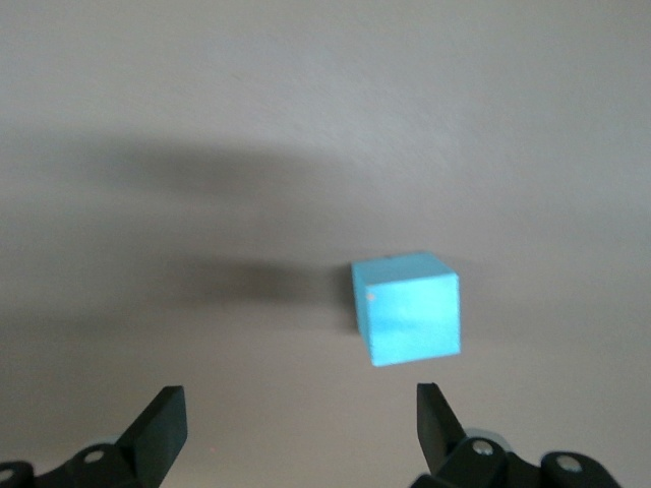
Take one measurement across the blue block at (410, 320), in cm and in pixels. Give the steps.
Actual size: about 7.6 cm
Edges: (401, 255), (416, 359)
Apparent size = sqrt((416 - 401)^2 + (359 - 255)^2) = 105 px
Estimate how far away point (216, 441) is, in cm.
33.3
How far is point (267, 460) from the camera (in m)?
0.342
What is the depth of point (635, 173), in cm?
31.0
